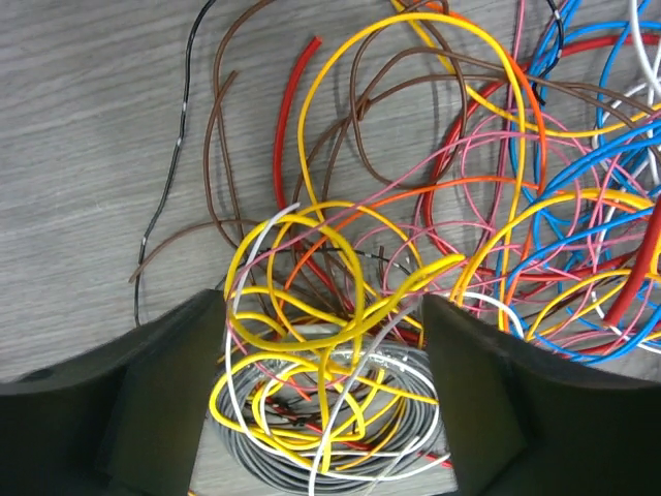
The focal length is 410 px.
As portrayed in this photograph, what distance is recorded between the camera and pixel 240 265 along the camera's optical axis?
6.88 inches

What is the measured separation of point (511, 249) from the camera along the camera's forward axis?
0.181 m

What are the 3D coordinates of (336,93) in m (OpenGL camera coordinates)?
(0.002, 0.059, -0.152)

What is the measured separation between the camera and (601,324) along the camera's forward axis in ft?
0.667

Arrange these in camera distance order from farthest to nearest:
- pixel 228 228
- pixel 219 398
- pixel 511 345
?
1. pixel 219 398
2. pixel 228 228
3. pixel 511 345

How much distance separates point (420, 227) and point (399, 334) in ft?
0.171

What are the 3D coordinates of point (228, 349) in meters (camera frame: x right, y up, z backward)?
(-0.044, -0.042, -0.172)

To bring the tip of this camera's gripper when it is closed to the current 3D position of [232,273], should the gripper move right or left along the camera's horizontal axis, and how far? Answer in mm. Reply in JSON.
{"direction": "left", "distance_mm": 37}

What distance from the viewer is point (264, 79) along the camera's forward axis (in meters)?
0.149

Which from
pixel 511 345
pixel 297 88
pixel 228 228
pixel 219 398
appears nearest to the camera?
pixel 511 345

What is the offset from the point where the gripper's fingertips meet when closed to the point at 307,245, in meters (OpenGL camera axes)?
(-0.007, 0.020, -0.024)

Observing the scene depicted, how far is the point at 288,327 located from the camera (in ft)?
0.603

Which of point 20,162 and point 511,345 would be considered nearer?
point 511,345

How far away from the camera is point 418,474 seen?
250mm

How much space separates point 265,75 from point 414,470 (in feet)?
0.759

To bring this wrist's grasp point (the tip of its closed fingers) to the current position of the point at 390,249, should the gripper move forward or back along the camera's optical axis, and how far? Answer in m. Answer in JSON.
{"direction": "forward", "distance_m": 0.031}

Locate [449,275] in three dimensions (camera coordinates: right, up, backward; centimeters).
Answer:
(5.5, -1.2, -18.8)

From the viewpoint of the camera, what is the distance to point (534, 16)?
14.4 centimetres

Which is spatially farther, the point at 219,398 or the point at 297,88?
the point at 219,398

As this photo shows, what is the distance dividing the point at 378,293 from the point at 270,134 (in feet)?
0.272

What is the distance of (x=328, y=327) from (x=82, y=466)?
0.440 feet

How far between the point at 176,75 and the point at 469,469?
154 millimetres

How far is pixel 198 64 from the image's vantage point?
14.5 centimetres

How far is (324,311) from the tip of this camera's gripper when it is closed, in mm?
42

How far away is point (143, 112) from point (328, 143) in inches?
2.79

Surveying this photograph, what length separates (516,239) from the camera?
7.16 inches

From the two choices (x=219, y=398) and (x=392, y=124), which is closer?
(x=392, y=124)
